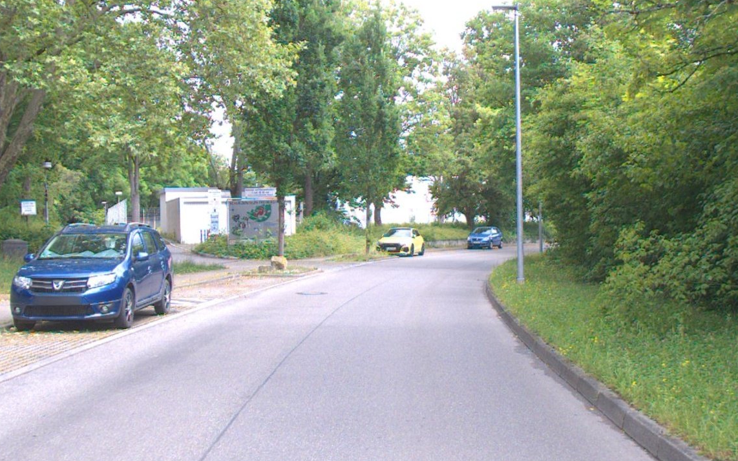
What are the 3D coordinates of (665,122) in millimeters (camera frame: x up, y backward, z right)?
(1401, -14226, 4032)

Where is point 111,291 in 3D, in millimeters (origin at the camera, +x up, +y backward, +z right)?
(-848, -15255, -3771)

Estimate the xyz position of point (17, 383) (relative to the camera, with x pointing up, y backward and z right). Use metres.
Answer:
(-1.46, -10.43, -3.52)

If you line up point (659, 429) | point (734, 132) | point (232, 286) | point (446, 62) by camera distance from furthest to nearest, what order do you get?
point (446, 62) → point (232, 286) → point (734, 132) → point (659, 429)

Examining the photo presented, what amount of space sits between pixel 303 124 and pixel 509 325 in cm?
2007

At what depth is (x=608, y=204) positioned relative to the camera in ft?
71.3

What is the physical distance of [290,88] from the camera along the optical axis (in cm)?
3375

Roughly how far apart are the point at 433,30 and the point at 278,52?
134ft

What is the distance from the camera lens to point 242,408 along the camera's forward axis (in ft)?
30.1

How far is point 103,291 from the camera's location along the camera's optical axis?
15177 millimetres

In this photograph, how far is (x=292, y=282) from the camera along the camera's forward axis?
2961cm

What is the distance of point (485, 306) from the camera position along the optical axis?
69.0 ft

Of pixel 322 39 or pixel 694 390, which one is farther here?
pixel 322 39

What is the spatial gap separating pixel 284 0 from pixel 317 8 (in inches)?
68.2

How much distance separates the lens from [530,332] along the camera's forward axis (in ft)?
47.6

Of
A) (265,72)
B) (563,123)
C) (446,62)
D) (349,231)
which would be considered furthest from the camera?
(446,62)

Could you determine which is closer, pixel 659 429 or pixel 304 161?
pixel 659 429

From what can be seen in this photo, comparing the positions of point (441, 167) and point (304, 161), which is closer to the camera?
point (304, 161)

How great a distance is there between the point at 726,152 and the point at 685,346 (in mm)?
5182

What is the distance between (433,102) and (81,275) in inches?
2132

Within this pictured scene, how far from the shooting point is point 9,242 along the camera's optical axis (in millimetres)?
33177

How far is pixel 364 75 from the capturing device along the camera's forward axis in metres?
48.9

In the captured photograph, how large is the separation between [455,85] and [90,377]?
6831 centimetres
